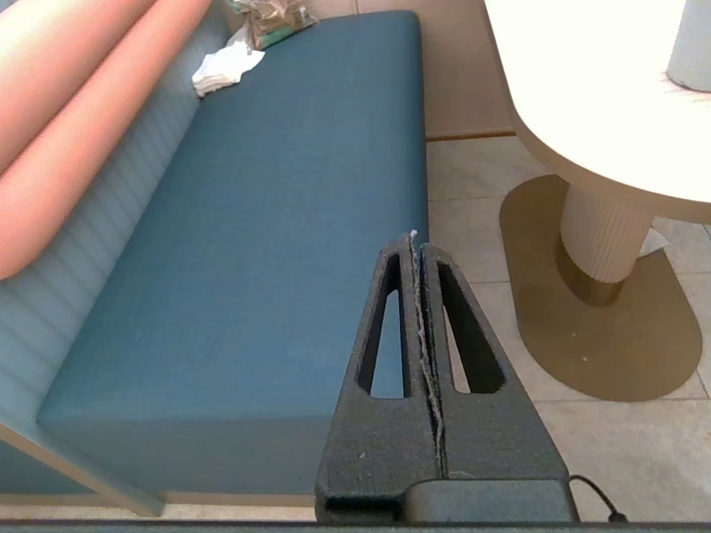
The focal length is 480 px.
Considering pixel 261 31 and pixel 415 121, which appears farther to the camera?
pixel 261 31

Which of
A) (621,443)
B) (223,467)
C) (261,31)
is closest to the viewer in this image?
(223,467)

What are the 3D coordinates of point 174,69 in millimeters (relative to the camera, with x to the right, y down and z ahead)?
(-385, -421, 1052)

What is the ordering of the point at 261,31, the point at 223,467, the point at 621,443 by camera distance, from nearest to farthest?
the point at 223,467 → the point at 621,443 → the point at 261,31

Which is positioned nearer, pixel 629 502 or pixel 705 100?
pixel 705 100

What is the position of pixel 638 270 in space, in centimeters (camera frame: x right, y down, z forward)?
(68.5, 1.0, 115.3)

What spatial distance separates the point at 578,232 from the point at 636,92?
0.69 meters

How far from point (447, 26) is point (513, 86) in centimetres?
112.2

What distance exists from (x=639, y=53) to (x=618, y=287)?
75.5 cm

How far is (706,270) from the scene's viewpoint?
1.15 meters

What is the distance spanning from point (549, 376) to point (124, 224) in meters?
0.88

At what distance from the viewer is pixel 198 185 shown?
35.08 inches

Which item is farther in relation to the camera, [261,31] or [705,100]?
[261,31]

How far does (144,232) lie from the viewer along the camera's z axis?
2.694 feet

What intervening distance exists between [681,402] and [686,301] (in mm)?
249

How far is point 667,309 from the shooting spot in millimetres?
1071

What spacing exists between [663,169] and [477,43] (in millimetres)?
1244

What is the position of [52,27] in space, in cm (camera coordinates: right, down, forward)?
(-40.8, -32.2, 66.9)

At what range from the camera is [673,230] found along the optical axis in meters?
1.25

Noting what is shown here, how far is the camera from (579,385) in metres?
0.99

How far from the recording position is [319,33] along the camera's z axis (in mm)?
1277

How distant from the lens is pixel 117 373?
2.048 ft

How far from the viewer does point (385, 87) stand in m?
1.02
